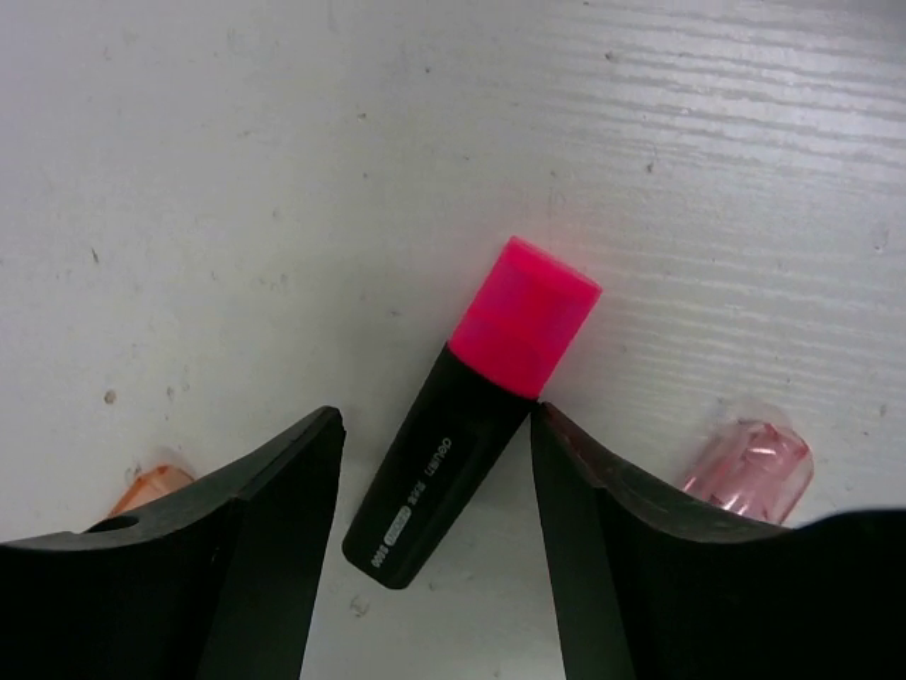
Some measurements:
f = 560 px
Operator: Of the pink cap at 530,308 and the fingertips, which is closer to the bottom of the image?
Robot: The fingertips.
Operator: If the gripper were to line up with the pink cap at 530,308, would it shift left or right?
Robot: Right.
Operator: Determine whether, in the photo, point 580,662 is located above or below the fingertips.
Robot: Below.
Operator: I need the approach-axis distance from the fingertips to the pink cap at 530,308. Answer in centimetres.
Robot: 1.0 cm.
